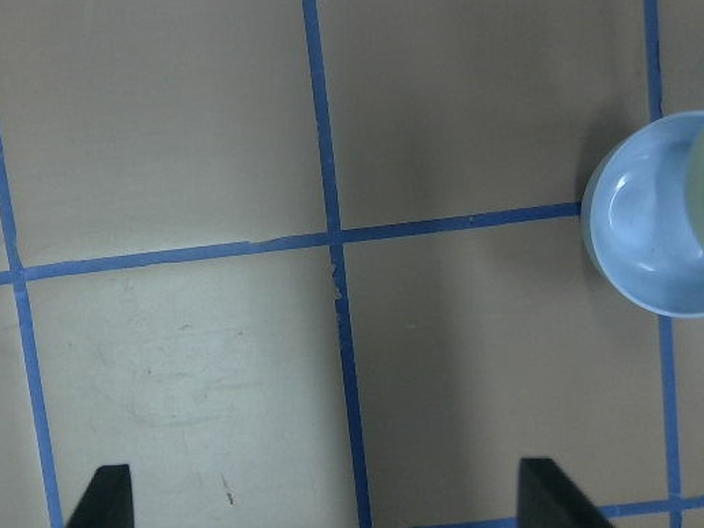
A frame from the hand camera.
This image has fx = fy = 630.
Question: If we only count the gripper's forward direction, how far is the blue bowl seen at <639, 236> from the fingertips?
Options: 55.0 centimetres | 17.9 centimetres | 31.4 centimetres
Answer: 31.4 centimetres

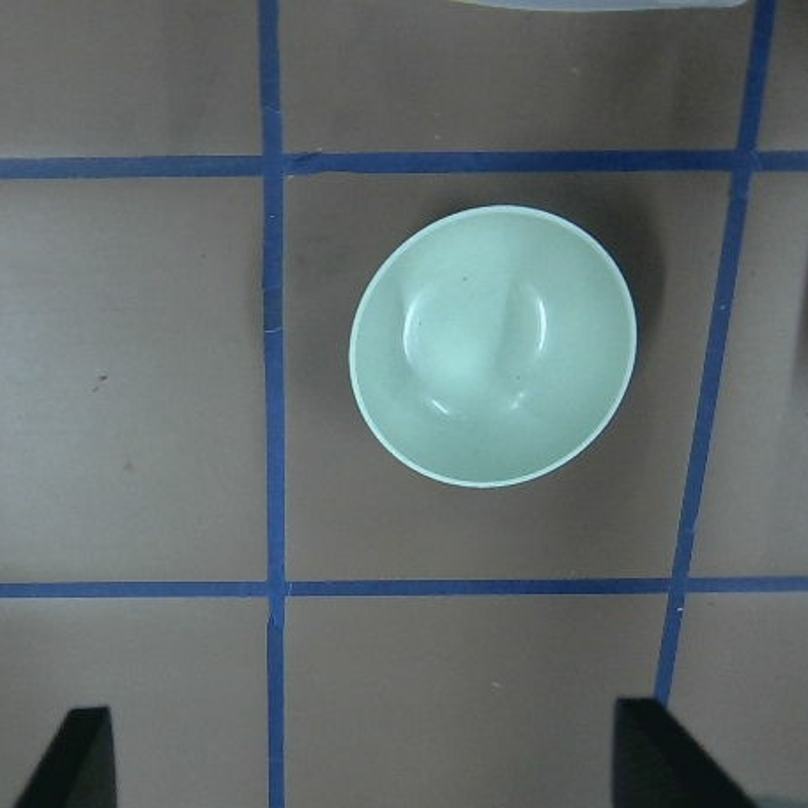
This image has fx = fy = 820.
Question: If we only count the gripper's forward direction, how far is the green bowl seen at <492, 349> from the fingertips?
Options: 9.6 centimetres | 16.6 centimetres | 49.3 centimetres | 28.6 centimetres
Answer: 28.6 centimetres

